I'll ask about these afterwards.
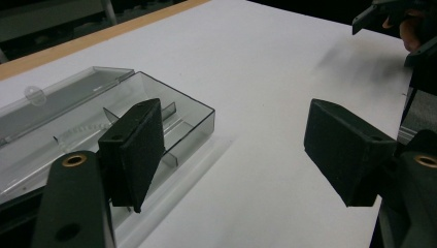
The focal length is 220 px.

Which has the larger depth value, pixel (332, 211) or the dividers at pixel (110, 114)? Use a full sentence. Of pixel (332, 211) and the dividers at pixel (110, 114), the one with the larger depth is the dividers at pixel (110, 114).
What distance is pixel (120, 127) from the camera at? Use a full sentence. From where the picture was taken, pixel (120, 127) is about 81 millimetres away.
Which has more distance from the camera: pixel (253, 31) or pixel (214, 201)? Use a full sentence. Comparing pixel (214, 201) with pixel (253, 31), the object at greater depth is pixel (253, 31).
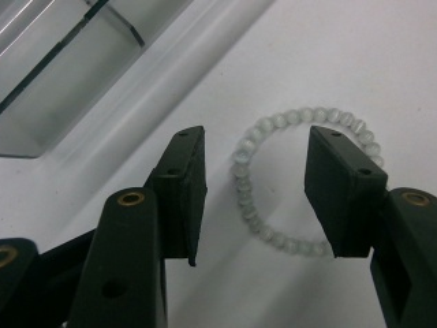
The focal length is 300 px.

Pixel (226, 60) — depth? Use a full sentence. The depth at pixel (226, 60) is 128 millimetres.
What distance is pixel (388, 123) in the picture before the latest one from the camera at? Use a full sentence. The range from the camera to pixel (388, 123) in the picture before the latest one is 294 millimetres.
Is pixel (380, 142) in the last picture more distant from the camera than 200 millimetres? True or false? False.
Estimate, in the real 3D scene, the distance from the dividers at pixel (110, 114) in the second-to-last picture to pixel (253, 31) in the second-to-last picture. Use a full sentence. Measured in 3D, the distance from the dividers at pixel (110, 114) in the second-to-last picture to pixel (253, 31) in the second-to-last picture is 366 millimetres.
